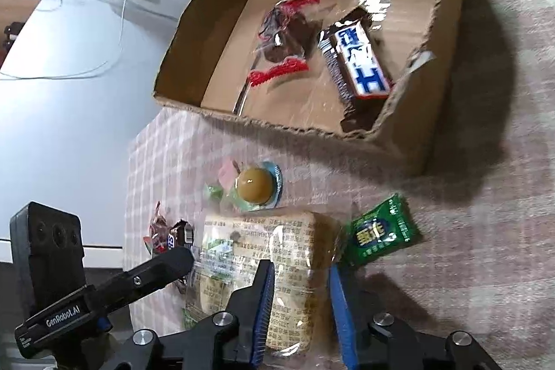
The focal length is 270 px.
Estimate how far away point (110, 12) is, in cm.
42.3
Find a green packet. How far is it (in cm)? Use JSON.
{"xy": [383, 230], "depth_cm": 12.9}
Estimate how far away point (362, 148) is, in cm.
10.0
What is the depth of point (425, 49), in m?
0.065
